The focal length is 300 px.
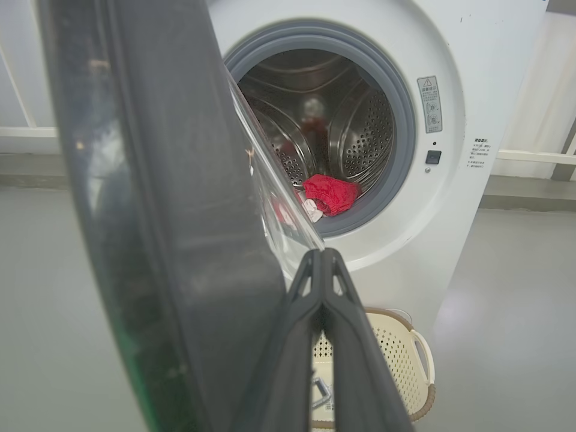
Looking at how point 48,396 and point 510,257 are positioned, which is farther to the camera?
point 510,257

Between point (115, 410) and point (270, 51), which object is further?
point (115, 410)

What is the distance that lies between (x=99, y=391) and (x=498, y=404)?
0.793 m

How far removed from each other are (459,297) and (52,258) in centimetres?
123.9

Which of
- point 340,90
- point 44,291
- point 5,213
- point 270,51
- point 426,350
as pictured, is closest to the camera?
point 270,51

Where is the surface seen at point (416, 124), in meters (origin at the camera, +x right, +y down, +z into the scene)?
(0.194, -0.139, 0.419)

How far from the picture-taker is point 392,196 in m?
0.477

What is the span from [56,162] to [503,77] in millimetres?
1584

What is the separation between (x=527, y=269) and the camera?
0.855 meters

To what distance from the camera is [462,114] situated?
390 mm

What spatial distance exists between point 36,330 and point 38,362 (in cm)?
10.7

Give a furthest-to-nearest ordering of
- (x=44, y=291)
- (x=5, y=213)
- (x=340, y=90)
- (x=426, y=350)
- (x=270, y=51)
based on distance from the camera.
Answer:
(x=5, y=213) > (x=44, y=291) > (x=340, y=90) > (x=426, y=350) > (x=270, y=51)

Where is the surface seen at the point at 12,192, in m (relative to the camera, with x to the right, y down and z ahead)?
(-1.200, -0.105, 1.353)

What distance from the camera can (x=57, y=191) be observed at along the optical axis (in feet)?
4.412

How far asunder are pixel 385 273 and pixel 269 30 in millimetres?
447

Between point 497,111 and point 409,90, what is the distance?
0.130 m

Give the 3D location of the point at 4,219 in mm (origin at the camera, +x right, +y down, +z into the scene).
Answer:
(-1072, 14, 1177)

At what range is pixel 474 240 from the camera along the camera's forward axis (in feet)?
3.264

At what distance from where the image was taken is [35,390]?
0.609 metres

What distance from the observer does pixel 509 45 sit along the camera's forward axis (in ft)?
1.103

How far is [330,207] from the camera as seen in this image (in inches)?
21.25

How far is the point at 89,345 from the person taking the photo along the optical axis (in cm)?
70.6

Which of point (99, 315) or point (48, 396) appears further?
point (99, 315)
